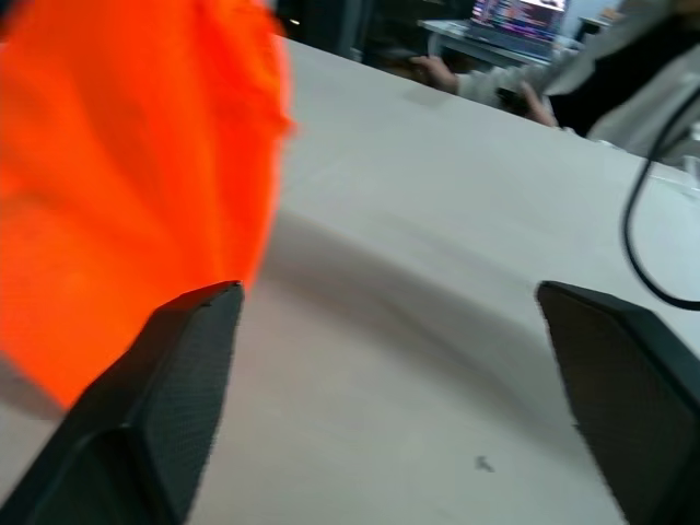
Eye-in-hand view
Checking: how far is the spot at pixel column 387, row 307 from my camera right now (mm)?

264 millimeters.

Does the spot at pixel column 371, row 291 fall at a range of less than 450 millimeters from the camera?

Yes.

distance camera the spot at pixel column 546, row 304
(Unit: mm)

98 millimeters.

